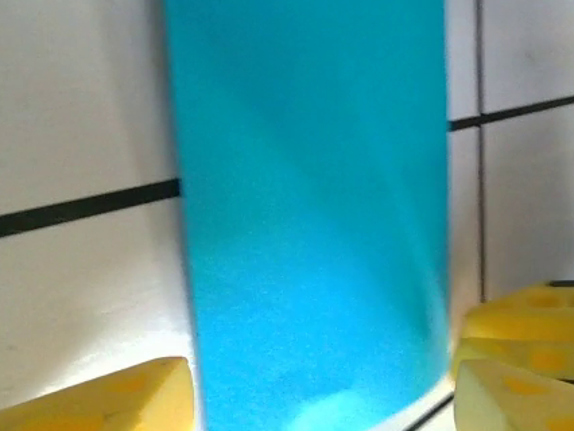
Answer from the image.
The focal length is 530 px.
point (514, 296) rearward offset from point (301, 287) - 1.9 inches
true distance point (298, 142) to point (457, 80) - 2.9 inches
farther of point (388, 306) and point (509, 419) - Point (388, 306)
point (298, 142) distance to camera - 5.2 inches
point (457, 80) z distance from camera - 6.8 inches
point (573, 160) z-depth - 9.5 inches
